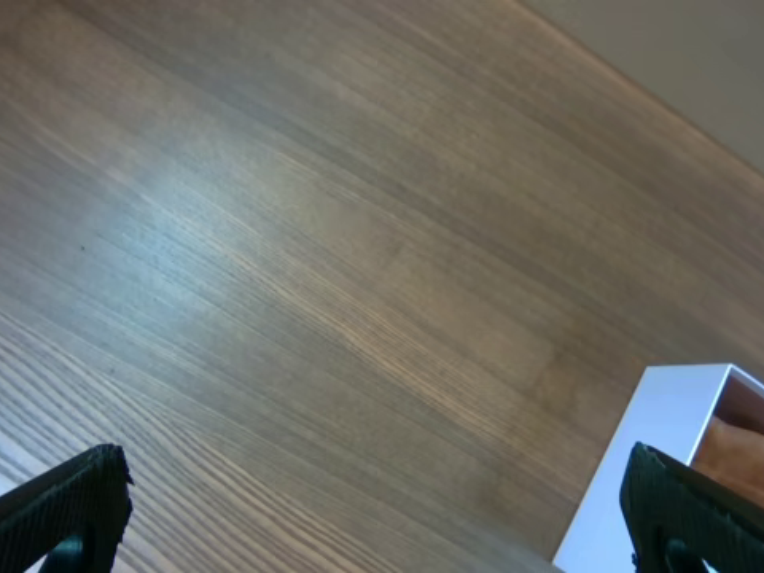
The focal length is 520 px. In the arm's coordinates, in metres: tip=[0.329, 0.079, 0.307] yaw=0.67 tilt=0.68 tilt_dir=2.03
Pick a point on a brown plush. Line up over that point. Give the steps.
Brown plush: pixel (744, 460)
Spot straight below the gripper: (307, 411)
Gap right in the picture ≈ 0.322 m
Gap up in the picture ≈ -0.035 m
Picture right, in the arm's axes = (cos(yaw), sin(yaw)) = (cos(0.67), sin(0.67)) = (0.784, 0.621)
Picture up, in the arm's axes = (-sin(yaw), cos(yaw)) = (-0.621, 0.784)
Move = gap right × picture right + gap up × picture up = 0.322 × (0.784, 0.621) + (-0.035) × (-0.621, 0.784) = (0.274, 0.173) m
Goal = tip + move = (0.329, 0.079) + (0.274, 0.173) = (0.603, 0.252) m
Length of the move = √(0.274² + 0.173²) = 0.324 m
Lined up to begin with (within 0.02 m)? 0.324 ≥ 0.02, so no
